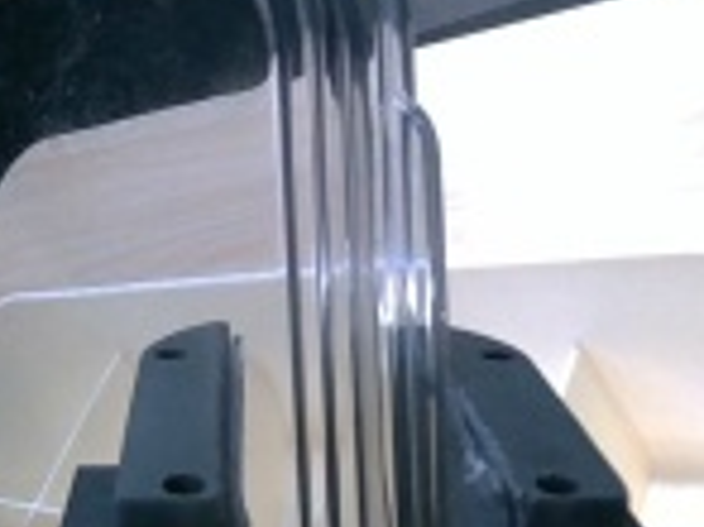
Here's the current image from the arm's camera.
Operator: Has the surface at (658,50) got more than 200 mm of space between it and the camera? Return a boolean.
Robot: True
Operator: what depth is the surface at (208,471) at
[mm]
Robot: Roughly 77 mm.
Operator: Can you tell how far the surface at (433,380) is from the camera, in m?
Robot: About 0.097 m from the camera.
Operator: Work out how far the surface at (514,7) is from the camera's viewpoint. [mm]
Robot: Estimated at 1608 mm.
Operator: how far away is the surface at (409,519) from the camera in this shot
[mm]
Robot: Somewhere near 97 mm.
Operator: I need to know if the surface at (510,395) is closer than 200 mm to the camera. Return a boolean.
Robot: True
